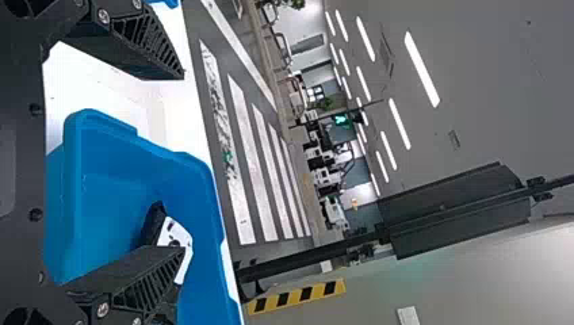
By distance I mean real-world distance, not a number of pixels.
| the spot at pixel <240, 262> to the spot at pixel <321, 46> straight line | 7.1 metres |
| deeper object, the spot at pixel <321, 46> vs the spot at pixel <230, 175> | the spot at pixel <321, 46> |
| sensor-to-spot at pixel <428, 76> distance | 4.4 metres |
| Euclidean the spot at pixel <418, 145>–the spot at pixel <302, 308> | 4.5 metres |
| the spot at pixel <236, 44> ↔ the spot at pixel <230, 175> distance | 3.0 metres |
